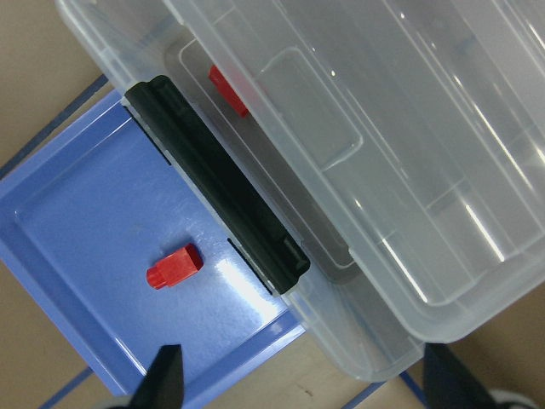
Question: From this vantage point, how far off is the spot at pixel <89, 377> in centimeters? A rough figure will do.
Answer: 45 centimeters

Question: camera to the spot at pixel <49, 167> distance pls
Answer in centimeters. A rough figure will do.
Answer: 43 centimeters

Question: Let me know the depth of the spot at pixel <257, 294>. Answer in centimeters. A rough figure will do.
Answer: 44 centimeters

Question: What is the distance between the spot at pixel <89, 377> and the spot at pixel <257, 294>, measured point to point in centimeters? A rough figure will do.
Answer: 22 centimeters

